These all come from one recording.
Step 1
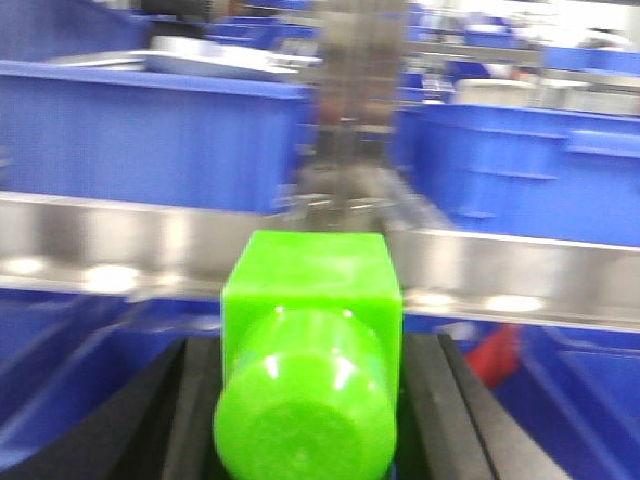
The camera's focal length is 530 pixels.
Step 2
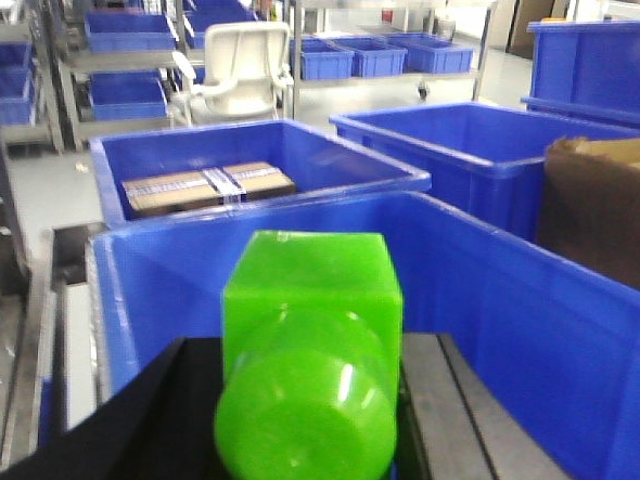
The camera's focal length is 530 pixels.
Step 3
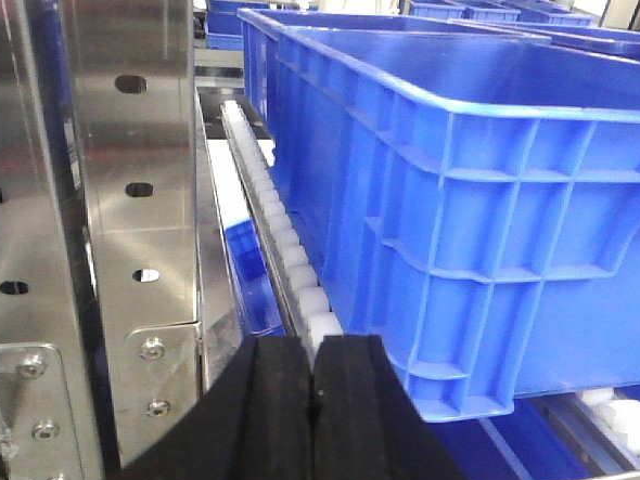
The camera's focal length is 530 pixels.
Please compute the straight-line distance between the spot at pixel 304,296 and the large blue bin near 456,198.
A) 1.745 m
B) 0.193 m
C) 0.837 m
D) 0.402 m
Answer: B
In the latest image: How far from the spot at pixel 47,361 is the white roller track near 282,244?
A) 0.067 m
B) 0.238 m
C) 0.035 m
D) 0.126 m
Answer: B
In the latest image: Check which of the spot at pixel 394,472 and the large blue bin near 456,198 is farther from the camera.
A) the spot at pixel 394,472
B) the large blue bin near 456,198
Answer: B
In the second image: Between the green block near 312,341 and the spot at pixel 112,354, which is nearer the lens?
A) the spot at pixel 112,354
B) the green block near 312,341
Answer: B
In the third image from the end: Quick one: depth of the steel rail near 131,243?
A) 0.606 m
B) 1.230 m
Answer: A
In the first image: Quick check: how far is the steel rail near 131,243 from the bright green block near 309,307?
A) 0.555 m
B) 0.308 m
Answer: A
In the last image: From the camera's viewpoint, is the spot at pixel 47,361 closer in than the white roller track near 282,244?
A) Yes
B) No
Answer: A
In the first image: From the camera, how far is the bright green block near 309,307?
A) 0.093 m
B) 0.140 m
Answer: A
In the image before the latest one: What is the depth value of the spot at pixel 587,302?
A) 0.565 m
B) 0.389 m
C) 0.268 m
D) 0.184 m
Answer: B
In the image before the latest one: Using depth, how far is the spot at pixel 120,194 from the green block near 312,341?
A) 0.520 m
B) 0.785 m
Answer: B
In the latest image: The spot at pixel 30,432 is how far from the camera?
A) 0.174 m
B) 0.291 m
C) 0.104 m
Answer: B
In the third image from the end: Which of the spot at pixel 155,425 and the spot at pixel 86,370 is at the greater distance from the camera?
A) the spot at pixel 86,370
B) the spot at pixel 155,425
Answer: A
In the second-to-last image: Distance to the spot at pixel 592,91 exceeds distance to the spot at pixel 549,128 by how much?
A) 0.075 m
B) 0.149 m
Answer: B
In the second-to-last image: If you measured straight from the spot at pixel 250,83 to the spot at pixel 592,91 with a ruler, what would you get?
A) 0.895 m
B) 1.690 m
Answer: B
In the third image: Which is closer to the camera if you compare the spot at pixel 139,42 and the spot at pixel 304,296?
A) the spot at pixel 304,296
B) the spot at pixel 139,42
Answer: B
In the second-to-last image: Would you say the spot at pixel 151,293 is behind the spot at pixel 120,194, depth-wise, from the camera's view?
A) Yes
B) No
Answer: B
